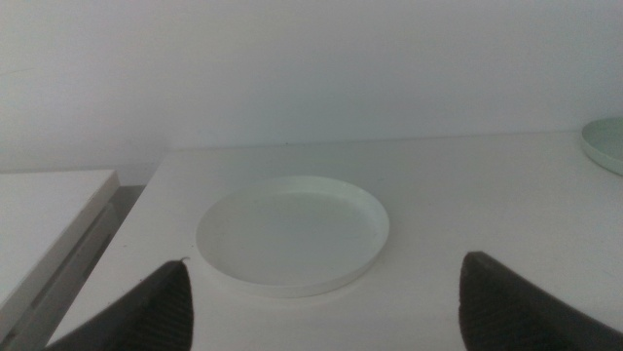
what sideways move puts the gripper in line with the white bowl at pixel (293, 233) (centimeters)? left 2.2 centimetres
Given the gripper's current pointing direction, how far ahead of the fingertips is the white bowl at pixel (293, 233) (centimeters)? 28.4 centimetres
